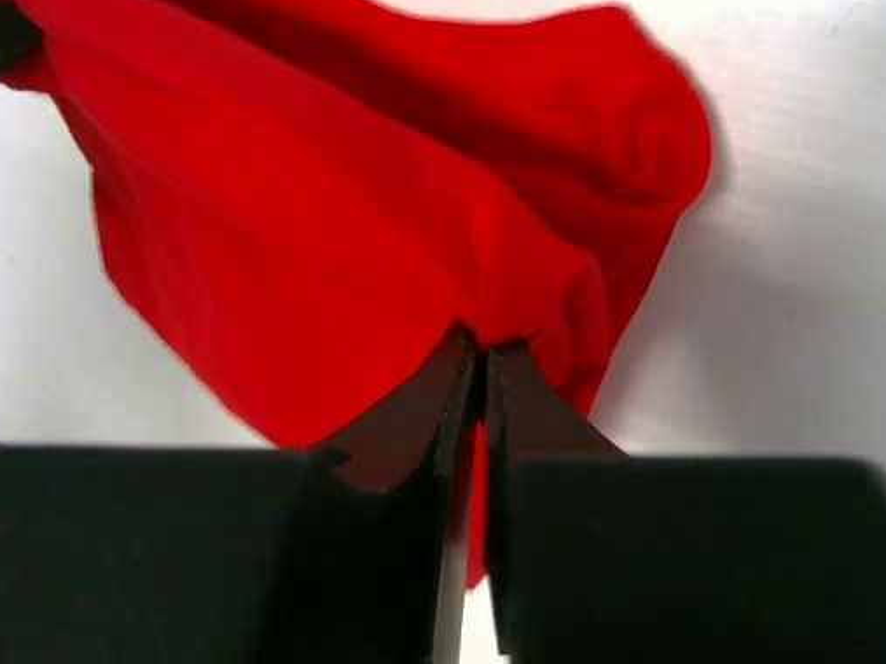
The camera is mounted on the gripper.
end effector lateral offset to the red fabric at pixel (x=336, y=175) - 3.7 centimetres to the left.
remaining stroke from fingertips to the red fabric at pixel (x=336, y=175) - 3.7 centimetres.
